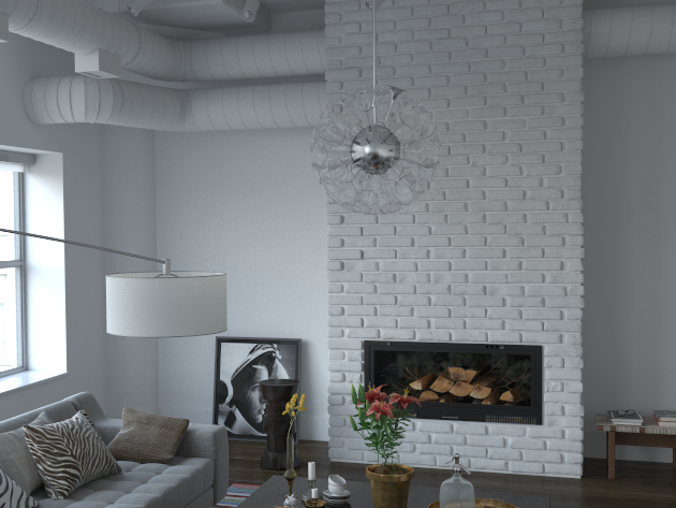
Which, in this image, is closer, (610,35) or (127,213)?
(610,35)

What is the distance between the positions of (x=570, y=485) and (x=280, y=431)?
1.86 meters

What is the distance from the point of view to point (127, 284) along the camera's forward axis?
3.18 meters

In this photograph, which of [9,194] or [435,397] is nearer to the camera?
[435,397]

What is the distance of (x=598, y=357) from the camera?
672cm

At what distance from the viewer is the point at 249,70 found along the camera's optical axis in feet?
22.2

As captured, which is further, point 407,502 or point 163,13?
point 163,13

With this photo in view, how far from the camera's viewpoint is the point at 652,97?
6578 millimetres

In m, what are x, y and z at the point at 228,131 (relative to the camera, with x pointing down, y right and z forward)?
(-0.94, -0.85, 7.28)

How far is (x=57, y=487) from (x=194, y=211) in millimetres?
3438

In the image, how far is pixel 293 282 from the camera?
23.6 feet

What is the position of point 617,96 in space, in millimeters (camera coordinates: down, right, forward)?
(-1067, 1882, 6629)

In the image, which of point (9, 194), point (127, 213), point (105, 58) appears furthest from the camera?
point (9, 194)

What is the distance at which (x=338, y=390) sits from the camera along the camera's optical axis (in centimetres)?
653

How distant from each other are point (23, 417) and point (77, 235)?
7.73ft

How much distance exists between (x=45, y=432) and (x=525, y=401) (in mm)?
3220

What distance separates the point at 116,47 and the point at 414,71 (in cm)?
195

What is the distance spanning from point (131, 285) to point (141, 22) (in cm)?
399

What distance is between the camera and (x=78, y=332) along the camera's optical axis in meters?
6.86

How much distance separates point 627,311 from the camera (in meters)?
6.66

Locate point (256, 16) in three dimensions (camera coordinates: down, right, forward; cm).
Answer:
(-171, -59, 685)

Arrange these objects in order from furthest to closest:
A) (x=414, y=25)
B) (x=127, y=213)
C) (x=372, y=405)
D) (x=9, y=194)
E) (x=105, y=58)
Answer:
(x=9, y=194) → (x=127, y=213) → (x=414, y=25) → (x=105, y=58) → (x=372, y=405)

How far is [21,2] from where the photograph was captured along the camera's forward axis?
4.80m
